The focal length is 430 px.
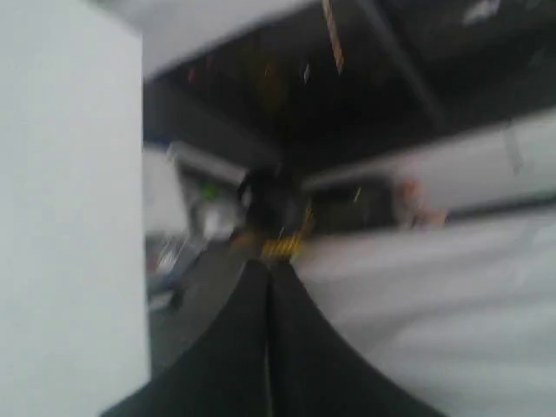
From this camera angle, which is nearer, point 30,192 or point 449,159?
point 30,192

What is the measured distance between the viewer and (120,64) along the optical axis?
1.512 feet

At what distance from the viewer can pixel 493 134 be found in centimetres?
121.5

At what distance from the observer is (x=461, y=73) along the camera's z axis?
3.887ft

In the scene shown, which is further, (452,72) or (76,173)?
(452,72)

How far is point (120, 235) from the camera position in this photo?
37.7cm

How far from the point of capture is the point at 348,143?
1.413 m

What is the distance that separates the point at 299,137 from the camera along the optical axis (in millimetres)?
1518

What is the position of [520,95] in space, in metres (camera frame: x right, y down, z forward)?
(0.635, -0.275, 1.173)

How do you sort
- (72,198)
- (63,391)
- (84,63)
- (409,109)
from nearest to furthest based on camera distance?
1. (63,391)
2. (72,198)
3. (84,63)
4. (409,109)

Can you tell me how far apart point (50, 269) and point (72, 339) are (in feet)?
0.168

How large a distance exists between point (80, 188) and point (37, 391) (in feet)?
0.507

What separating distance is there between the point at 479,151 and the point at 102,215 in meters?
1.135

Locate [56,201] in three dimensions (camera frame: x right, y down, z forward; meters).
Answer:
(-0.173, 0.002, 0.341)

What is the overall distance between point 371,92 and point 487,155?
37.8 cm

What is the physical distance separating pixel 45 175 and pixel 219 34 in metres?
0.316

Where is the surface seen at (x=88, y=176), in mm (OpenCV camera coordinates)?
(-163, -19, 374)

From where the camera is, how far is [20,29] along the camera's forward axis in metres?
0.377

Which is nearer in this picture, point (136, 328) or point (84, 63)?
point (136, 328)

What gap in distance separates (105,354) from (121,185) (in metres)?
0.146

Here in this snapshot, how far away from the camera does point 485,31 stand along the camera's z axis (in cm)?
107.0

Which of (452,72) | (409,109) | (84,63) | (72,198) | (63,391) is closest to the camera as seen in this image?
(63,391)

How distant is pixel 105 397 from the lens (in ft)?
1.029
